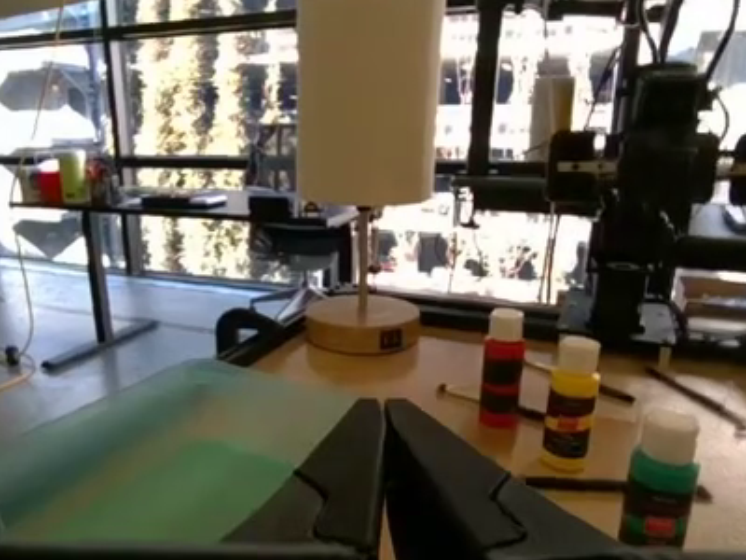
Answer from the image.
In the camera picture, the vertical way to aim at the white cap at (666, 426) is down.
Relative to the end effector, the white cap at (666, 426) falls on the right.
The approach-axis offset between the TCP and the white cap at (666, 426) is 7.3 inches.
